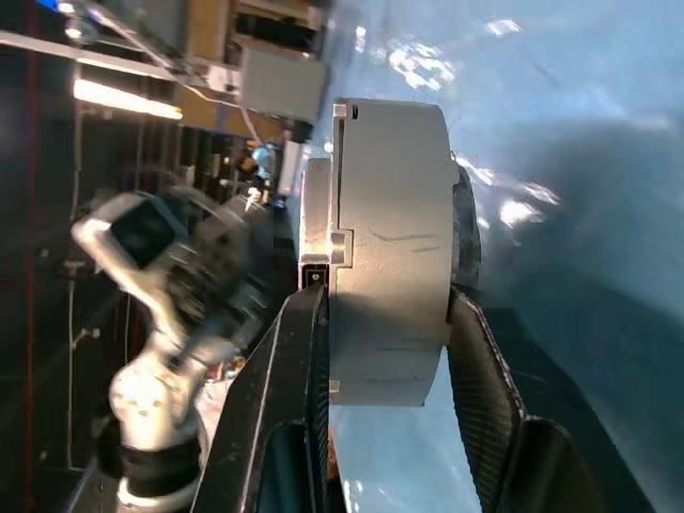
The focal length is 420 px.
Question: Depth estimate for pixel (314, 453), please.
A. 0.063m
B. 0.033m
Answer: A

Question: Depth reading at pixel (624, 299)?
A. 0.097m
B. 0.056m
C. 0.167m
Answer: A

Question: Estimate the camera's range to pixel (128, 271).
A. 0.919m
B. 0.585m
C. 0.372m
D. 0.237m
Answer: D

